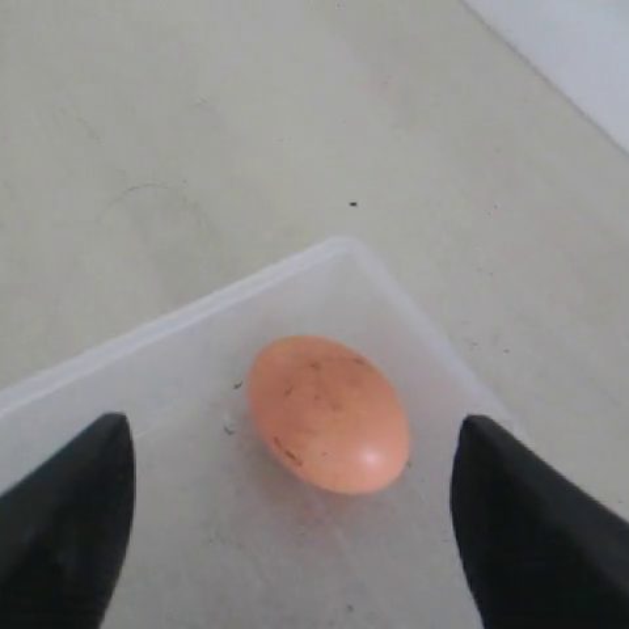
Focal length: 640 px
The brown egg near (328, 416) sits 0.19 meters from the camera.
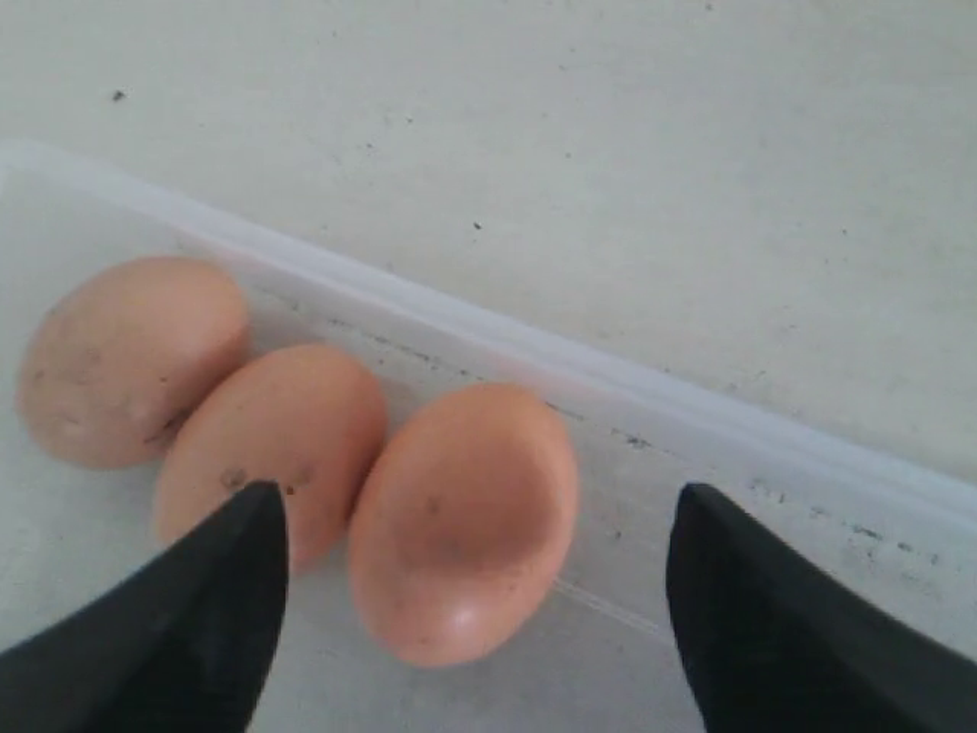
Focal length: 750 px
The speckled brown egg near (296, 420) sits 0.15 meters from the camera.
